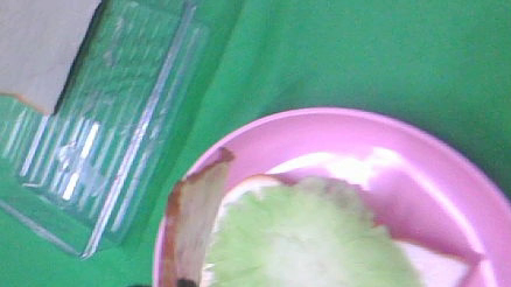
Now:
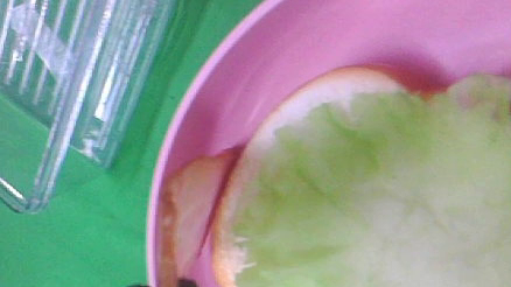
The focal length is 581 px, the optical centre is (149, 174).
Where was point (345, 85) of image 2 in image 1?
[256, 183]
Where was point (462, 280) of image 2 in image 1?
[317, 273]
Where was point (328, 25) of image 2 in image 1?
[248, 156]
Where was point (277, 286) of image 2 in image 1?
out of view
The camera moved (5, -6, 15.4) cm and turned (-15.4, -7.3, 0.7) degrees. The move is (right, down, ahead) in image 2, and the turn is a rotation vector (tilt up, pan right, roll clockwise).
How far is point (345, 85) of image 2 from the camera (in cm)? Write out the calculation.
In image 1: (256, 183)
Lens distortion: small
With the camera's turn undone = (256, 183) rotated by (15.4, 7.3, -0.7) degrees = (339, 19)
Disparity in y = 19 - 85 = -66 px
Pixels from centre = 19 - 174 = -155 px
Depth = (focal length × move down - pixels from centre × move ahead) / disparity = (581 × (-6) - (-155) × 15.4) / (-66) = (-3486 - (-2387)) / (-66) = -1099 / (-66) = 16.7 cm
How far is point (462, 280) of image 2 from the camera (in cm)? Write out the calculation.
In image 1: (317, 273)
Lens distortion: small
With the camera's turn undone = (317, 273) rotated by (15.4, 7.3, -0.7) degrees = (399, 114)
Disparity in y = 114 - 280 = -166 px
Pixels from centre = 114 - 174 = -60 px
Depth = (focal length × move down - pixels from centre × move ahead) / disparity = (581 × (-6) - (-60) × 15.4) / (-166) = (-3486 - (-924)) / (-166) = -2562 / (-166) = 15.4 cm
